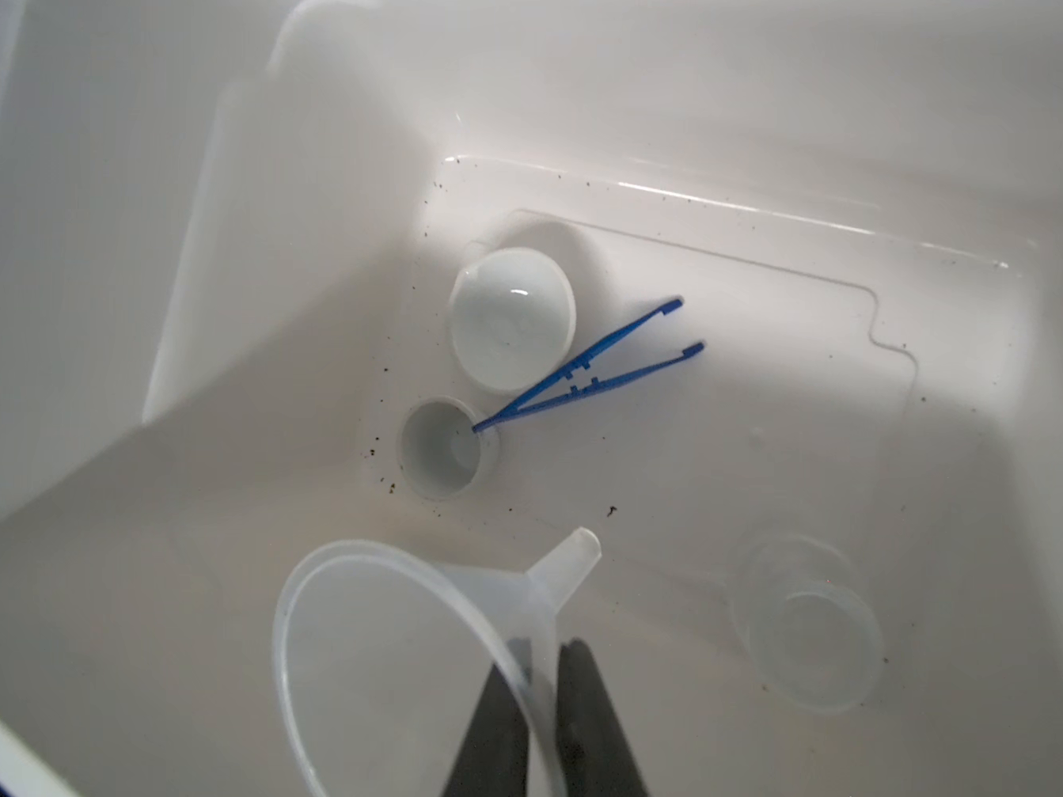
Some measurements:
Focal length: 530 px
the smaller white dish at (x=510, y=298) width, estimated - 64 millimetres.
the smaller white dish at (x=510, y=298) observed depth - 251 millimetres.
